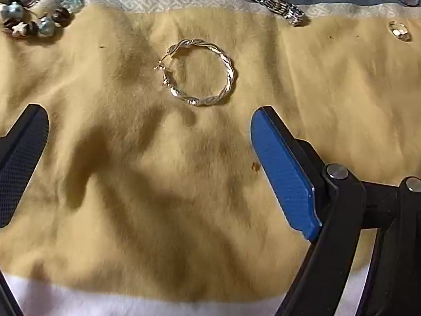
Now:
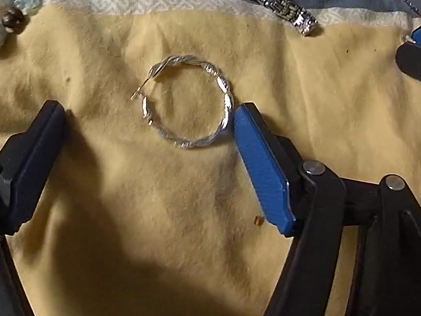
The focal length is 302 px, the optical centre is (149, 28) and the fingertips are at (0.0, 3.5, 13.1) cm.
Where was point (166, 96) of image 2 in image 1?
[181, 68]
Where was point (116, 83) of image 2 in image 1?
[142, 59]
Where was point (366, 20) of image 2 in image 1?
[351, 12]
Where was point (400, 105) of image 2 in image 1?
[379, 80]
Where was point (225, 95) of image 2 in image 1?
[228, 69]
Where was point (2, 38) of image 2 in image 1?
[52, 30]
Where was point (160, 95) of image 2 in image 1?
[176, 67]
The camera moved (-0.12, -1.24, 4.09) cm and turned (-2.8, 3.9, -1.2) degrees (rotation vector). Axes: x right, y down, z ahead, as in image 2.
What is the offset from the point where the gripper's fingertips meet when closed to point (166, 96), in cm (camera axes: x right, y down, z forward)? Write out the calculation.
Same point in image 1: (181, 68)
Lens distortion: small
With the camera's turn undone = (181, 68) rotated by (2.8, -3.9, 1.2) degrees = (160, 53)
Parallax in y = 53 - 96 = -43 px
Pixels from centre = 53 - 28 = 25 px
Depth = (focal length · move down - pixels from centre · move ahead) / parallax = (302 · (-1.24) - 25 · 4.09) / (-43) = (-374.48 - 102.25) / (-43) = -476.73 / (-43) = 11.1 cm
Right of the camera = (x - centre x) · depth / focal length = (166 - 149) · 11.1 / 302 = 0.6 cm
Down from the camera = (y - centre y) · depth / focal length = (96 - 28) · 11.1 / 302 = 2.5 cm
Offset = (right, down, depth) - fingertips = (0.6, 2.5, 11.1) - (0.0, 3.5, 13.1) = (0.6, -1.0, -2.0) cm
Between the fingers? maybe
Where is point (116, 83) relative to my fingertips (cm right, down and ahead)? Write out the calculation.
Same point in image 1: (142, 59)
Lens distortion: small
With the camera's turn undone = (142, 59) rotated by (2.8, -3.9, 1.2) degrees = (121, 44)
Parallax in y = 44 - 83 = -39 px
Pixels from centre = 44 - 28 = 16 px
Depth = (focal length · move down - pixels from centre · move ahead) / parallax = (302 · (-1.24) - 16 · 4.09) / (-39) = (-374.48 - 65.44) / (-39) = -439.92 / (-39) = 11.3 cm
Right of the camera = (x - centre x) · depth / focal length = (116 - 149) · 11.3 / 302 = -1.2 cm
Down from the camera = (y - centre y) · depth / focal length = (83 - 28) · 11.3 / 302 = 2.1 cm
Offset = (right, down, depth) - fingertips = (-1.2, 2.1, 11.3) - (0.0, 3.5, 13.1) = (-1.2, -1.4, -1.8) cm
Between the fingers? maybe
